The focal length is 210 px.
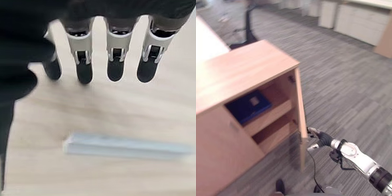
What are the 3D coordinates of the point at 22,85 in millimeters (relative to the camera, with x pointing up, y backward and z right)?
(5, -80, -29)

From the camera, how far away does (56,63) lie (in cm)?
20.7

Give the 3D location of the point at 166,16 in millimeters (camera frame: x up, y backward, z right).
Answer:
(24, -71, 20)

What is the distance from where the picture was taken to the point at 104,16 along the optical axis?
0.11m

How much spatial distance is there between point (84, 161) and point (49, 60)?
65mm

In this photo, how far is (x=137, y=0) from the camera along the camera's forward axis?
0.10m

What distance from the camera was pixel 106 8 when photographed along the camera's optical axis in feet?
0.34

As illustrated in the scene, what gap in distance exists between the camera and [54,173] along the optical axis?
107 millimetres

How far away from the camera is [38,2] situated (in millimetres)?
71

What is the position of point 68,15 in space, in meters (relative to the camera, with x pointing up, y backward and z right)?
(0.047, -0.130, -0.018)

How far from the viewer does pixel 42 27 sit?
7.9cm

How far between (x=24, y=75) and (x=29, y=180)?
0.06 m

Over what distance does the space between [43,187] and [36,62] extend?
60 mm

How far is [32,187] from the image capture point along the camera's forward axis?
98mm

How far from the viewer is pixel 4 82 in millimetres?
74
